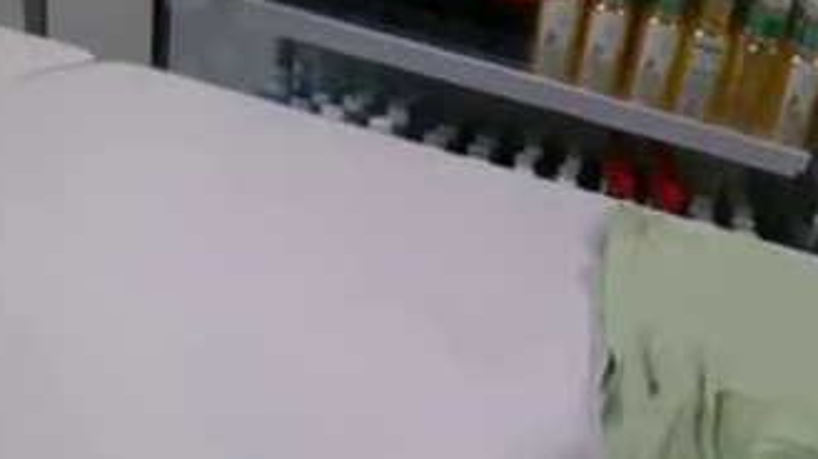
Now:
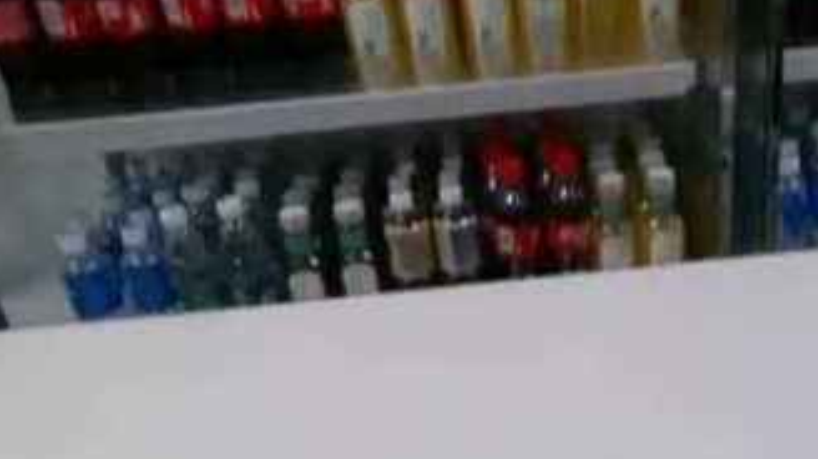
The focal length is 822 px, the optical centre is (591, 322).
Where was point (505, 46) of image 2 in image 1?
[661, 80]
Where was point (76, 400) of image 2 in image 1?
[350, 166]
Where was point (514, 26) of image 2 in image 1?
[675, 67]
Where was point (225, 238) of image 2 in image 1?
hidden
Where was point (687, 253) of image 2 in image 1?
hidden
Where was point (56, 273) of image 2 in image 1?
hidden
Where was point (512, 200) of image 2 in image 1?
hidden
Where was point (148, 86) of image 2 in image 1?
[359, 2]
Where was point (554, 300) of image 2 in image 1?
[696, 235]
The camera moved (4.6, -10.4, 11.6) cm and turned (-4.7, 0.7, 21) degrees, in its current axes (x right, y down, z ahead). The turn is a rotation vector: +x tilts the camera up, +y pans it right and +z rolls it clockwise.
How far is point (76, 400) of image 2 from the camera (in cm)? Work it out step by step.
In image 1: (350, 166)
Lens distortion: small
With the camera's turn undone = (350, 166) rotated by (4.7, -0.7, -21) degrees = (283, 197)
Shift in x = 283 - 76 = 207 px
Pixels from centre = 283 - 591 = -308 px
Depth = (focal length * move right - pixels from centre * move ahead) / shift = (822 * 4.6 - (-308) * 11.6) / 207 = (3781.2 - (-3572.8)) / 207 = 7354 / 207 = 35.5 cm
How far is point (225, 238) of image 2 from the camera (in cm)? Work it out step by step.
In image 1: hidden, so can't triangulate
Depth: about 110.4 cm
